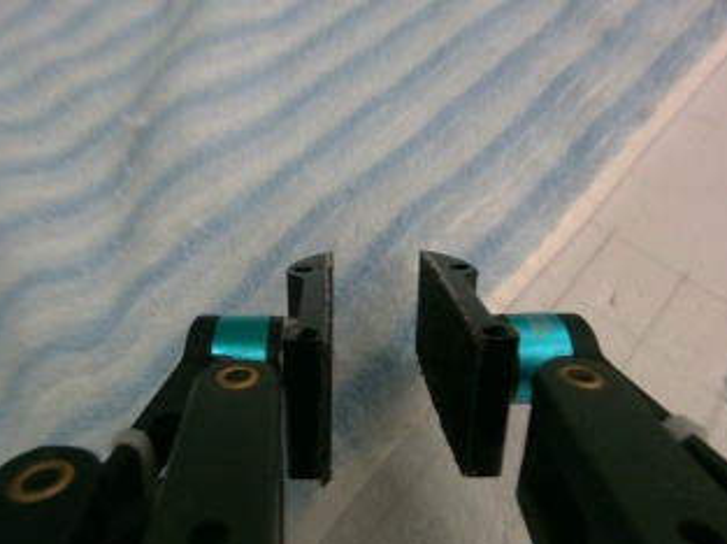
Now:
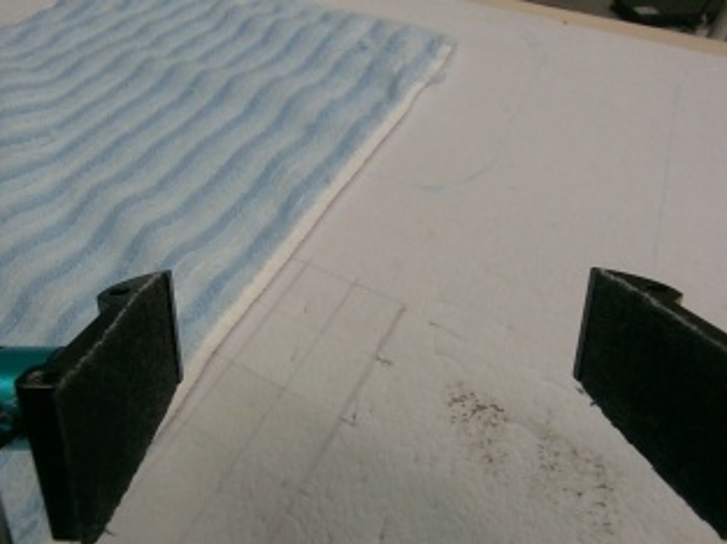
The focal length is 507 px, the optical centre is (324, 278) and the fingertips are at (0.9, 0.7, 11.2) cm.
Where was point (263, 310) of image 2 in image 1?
[553, 289]
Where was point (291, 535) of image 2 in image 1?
out of view
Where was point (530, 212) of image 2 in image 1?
out of view
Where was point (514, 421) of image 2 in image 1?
out of view
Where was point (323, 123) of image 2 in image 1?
[628, 31]
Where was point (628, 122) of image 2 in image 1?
out of view
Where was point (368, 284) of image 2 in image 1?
[705, 283]
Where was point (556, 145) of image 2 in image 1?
out of view
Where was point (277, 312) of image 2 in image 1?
[573, 296]
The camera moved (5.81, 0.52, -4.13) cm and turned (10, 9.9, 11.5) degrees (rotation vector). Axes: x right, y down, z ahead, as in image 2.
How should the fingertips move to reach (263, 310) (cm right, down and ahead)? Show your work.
Same point in image 1: (553, 289)
Lens distortion: small
With the camera's turn undone = (553, 289) rotated by (-10, -9.9, -11.5) degrees = (463, 339)
Disparity in x = 463 - 263 = 200 px
Pixels from centre = 463 - 324 = 139 px
Depth = (focal length * move right - pixels from centre * move ahead) / disparity = (507 * 5.81 - 139 * (-4.13)) / 200 = (2945.67 - (-574.07)) / 200 = 3519.74 / 200 = 17.6 cm
Right of the camera = (x - centre x) * depth / focal length = (263 - 324) * 17.6 / 507 = -2.1 cm
Down from the camera = (y - centre y) * depth / focal length = (310 - 278) * 17.6 / 507 = 1.1 cm
Offset = (right, down, depth) - fingertips = (-2.1, 1.1, 17.6) - (0.9, 0.7, 11.2) = (-3.0, 0.4, 6.4) cm
Would the fingertips close on that exact spot? no
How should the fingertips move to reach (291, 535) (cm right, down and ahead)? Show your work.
Same point in image 1: out of view, so can't triangulate
Depth ≈ 12.8 cm
Right of the camera = (x - centre x) * depth / focal length = (291 - 324) * 12.8 / 507 = -0.8 cm
Down from the camera = (y - centre y) * depth / focal length = (535 - 278) * 12.8 / 507 = 6.5 cm
Offset = (right, down, depth) - fingertips = (-0.8, 6.5, 12.8) - (0.9, 0.7, 11.2) = (-1.7, 5.8, 1.6) cm
Would the fingertips close on that exact spot? no
